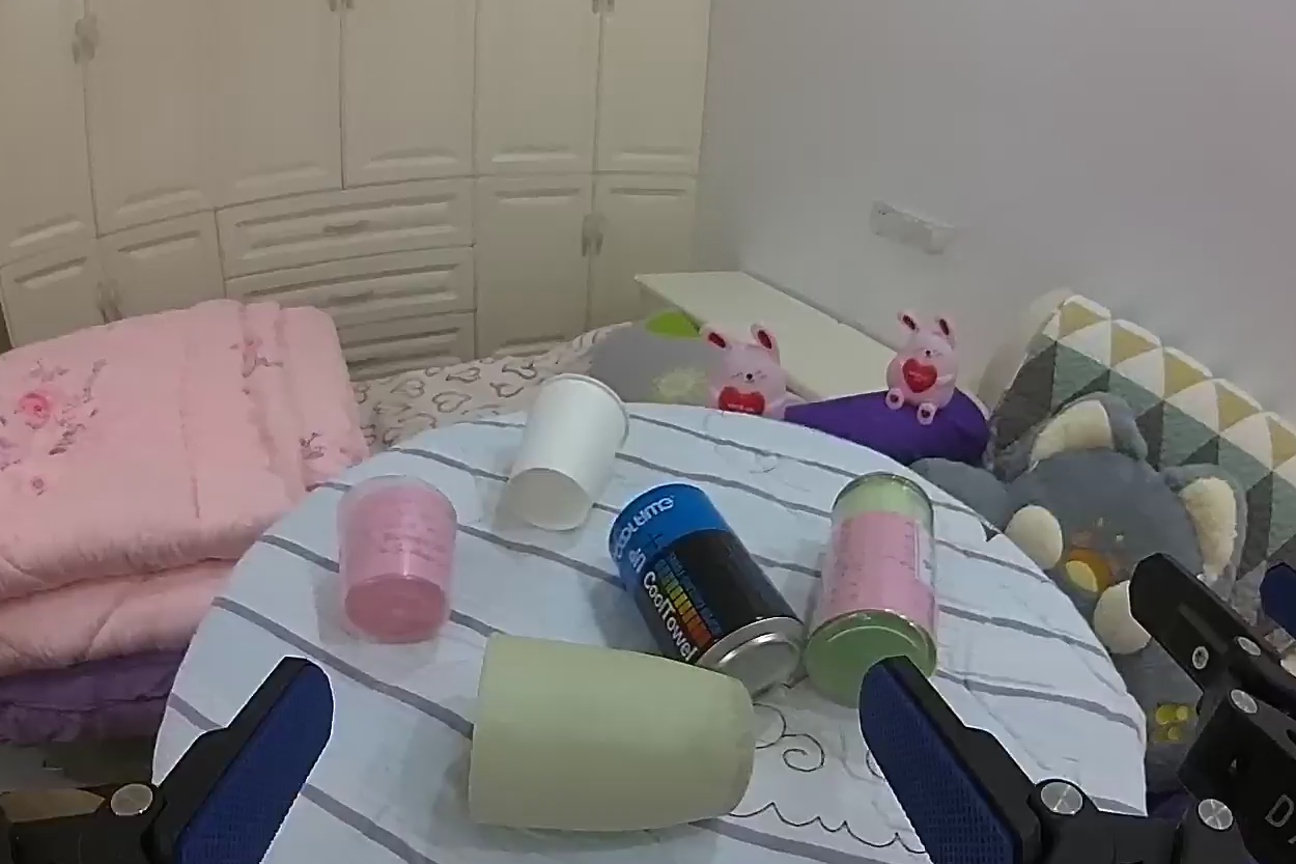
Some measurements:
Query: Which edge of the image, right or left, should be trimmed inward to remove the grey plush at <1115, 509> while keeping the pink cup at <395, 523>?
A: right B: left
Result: A: right
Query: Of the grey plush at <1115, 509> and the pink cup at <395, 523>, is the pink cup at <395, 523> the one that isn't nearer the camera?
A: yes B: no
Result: B: no
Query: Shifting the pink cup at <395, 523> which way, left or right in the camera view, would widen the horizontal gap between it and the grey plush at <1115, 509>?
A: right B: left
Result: B: left
